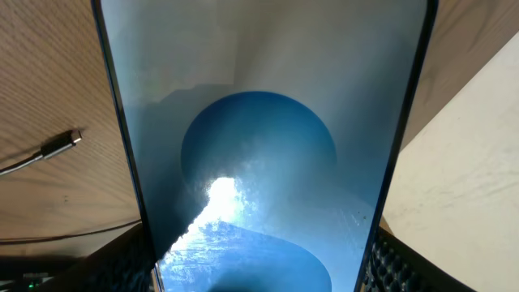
fingertip line-up move for the phone at (263, 85)	0.2 centimetres right and 5.7 centimetres up
